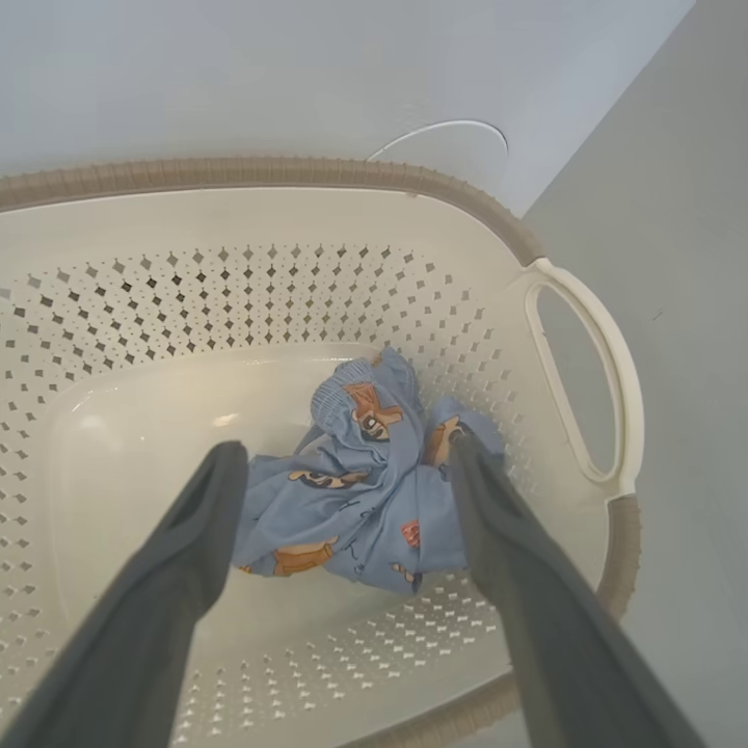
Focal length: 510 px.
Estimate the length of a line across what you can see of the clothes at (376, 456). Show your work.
Physical span ≈ 12.9 cm
Opposite edges: (338, 574), (407, 362)
Span in pixels = √((407 − 338)² + (574 − 362)²) = 223 px
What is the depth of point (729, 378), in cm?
41.3
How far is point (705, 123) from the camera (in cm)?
52.2
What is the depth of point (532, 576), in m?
0.08
